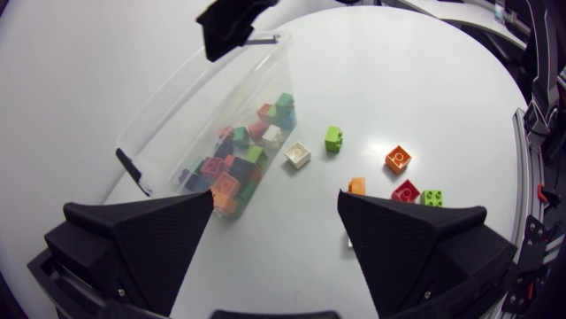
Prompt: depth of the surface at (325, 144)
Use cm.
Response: ~32 cm

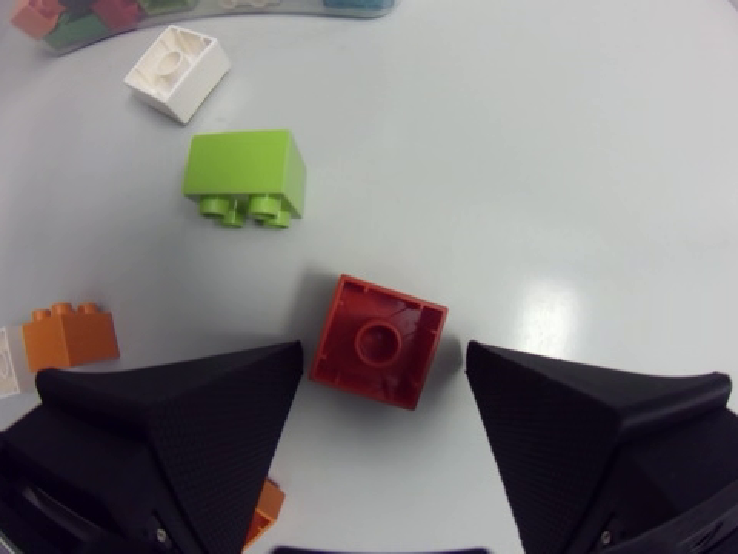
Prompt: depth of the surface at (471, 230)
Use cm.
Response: ~12 cm

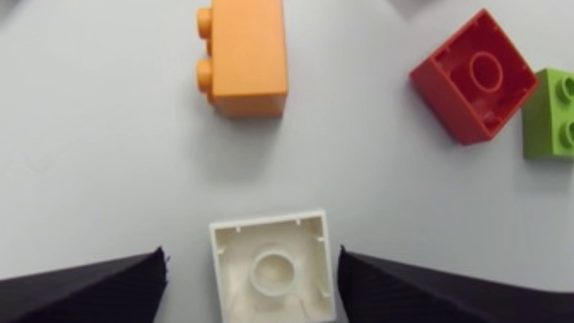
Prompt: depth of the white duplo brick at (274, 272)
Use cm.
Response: ~11 cm

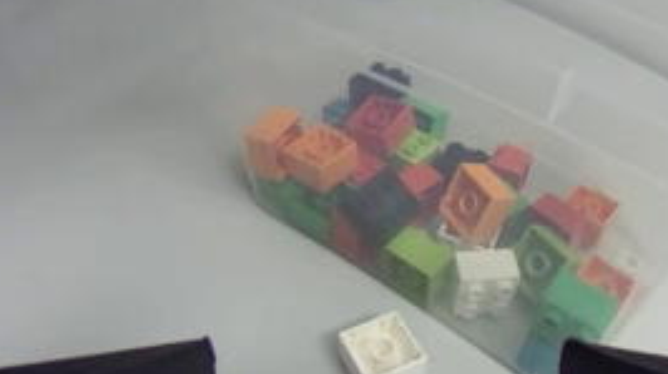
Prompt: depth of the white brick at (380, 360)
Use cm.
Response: ~26 cm

